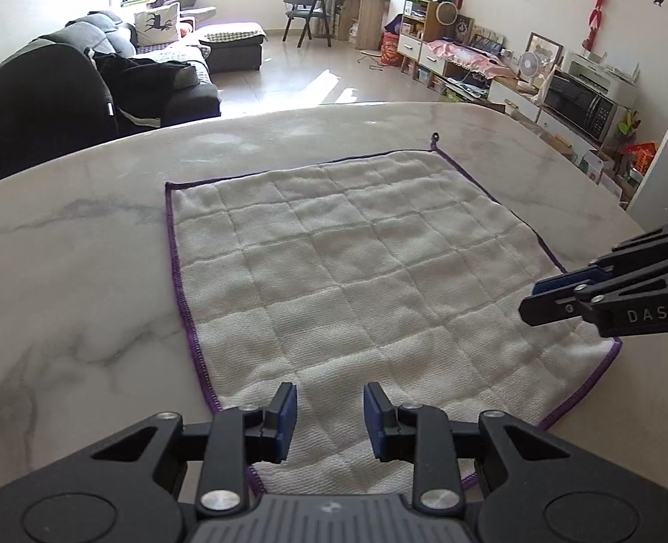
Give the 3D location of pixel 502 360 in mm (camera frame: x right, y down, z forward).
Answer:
(103, 53, 208)

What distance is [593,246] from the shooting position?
31.2cm

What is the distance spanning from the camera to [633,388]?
0.20 meters

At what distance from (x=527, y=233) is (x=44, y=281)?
0.40 metres

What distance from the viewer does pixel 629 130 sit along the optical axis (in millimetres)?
1475

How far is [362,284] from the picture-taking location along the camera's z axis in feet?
0.79

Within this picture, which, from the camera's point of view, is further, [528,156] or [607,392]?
[528,156]

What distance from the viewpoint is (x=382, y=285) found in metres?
0.24

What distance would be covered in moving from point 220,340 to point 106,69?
116.4 cm

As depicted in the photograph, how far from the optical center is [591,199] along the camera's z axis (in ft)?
1.26

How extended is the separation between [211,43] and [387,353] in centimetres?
321.3

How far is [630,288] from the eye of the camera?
135 millimetres

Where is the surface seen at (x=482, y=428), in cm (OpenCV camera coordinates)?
(3.9, 4.0, 8.6)

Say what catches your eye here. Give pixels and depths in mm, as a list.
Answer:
- chair [308,19]: 3597 mm
- marble table [79,278]: 226 mm
- white towel [365,278]: 244 mm

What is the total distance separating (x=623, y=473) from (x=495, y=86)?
273.5 cm

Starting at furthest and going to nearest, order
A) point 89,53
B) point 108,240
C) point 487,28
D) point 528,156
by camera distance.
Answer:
point 487,28 → point 89,53 → point 528,156 → point 108,240

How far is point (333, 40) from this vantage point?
4.01m

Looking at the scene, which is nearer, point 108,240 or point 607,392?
point 607,392
